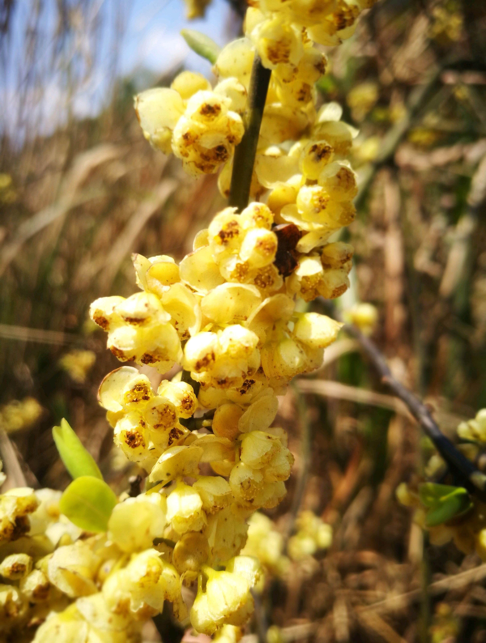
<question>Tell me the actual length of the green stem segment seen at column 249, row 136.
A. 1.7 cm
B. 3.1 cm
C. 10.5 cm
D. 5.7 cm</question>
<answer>A.</answer>
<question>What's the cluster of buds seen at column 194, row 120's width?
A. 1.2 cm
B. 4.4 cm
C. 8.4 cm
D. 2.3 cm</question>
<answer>A.</answer>
